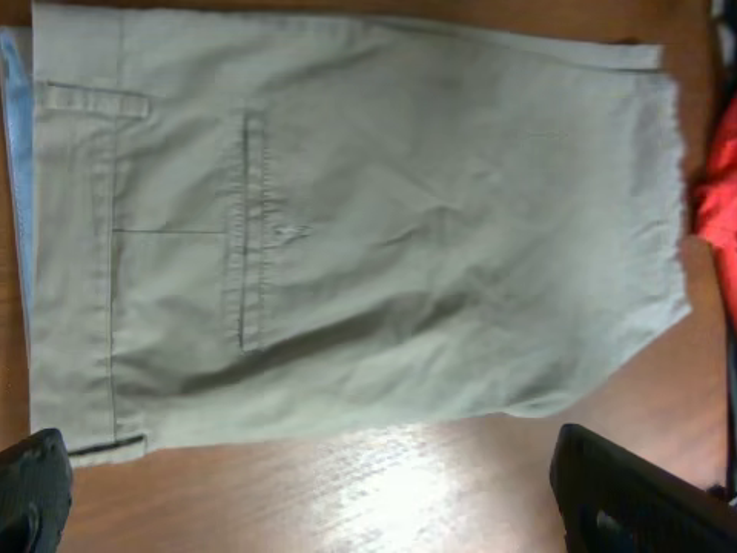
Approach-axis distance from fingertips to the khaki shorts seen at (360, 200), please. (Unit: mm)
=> Depth-wise, along the approach, the khaki shorts seen at (360, 200) lies in front of the fingers by 259 mm.
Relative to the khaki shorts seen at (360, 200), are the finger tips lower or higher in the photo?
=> In the photo, the finger tips appear lower than the khaki shorts seen at (360, 200).
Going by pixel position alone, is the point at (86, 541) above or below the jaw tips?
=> In the frame, the point at (86, 541) is below the jaw tips.
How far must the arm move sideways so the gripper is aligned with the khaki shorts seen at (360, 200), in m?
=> The side offset from the fingertips to the khaki shorts seen at (360, 200) works out to 0.031 m to the right.
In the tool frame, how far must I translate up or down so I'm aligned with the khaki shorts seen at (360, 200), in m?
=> In gripper coordinates, the vertical correction needed to align with the khaki shorts seen at (360, 200) is 0.030 m down.
